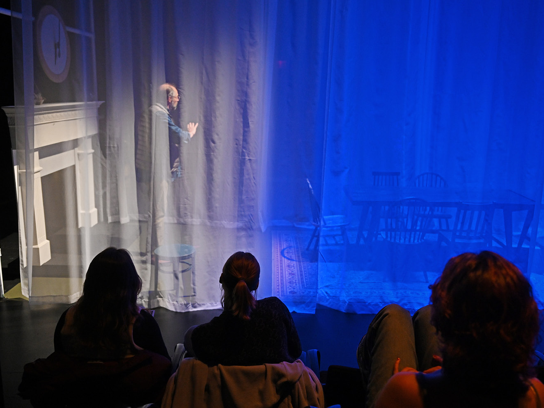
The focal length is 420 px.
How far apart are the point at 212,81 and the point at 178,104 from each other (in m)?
0.27

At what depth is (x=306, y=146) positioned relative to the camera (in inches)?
110

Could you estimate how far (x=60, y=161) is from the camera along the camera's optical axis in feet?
9.30

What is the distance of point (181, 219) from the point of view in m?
2.89

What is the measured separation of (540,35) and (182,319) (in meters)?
3.02

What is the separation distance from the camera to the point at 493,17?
8.75 ft

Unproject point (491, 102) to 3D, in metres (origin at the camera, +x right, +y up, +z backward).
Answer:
(1.48, 0.69, -2.75)

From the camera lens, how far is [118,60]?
8.94ft

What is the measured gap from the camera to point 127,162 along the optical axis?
2860 mm

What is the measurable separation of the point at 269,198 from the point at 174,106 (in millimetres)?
876

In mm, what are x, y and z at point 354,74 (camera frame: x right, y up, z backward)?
(546, 857, -2751)

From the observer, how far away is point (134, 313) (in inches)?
55.0

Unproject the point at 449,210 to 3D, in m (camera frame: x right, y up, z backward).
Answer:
(1.25, -0.05, -2.90)

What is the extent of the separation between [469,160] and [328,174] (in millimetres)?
984

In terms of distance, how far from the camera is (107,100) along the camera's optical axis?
2787 mm

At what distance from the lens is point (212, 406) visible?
127cm

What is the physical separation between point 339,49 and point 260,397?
7.24 ft

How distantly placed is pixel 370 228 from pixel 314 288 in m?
0.58
